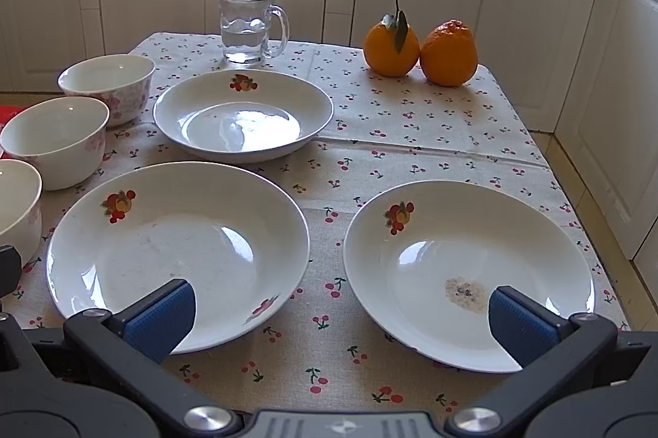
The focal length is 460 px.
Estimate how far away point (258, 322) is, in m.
0.241
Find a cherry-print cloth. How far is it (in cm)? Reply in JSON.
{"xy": [320, 354], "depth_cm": 26.6}
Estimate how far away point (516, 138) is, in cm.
52.6
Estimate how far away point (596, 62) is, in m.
1.246
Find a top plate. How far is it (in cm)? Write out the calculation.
Position in the image: (224, 116)
Opposite edges: (154, 116), (331, 116)
Size in the image = 331 − 154 = 177 px
True size ≈ 17.9 cm
Depth = focal length × true size / size in the image = 460 × 17.9 / 177 = 46.5 cm
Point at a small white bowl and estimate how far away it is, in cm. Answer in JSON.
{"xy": [67, 157], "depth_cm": 32.9}
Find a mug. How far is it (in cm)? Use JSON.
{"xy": [244, 7], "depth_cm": 56.1}
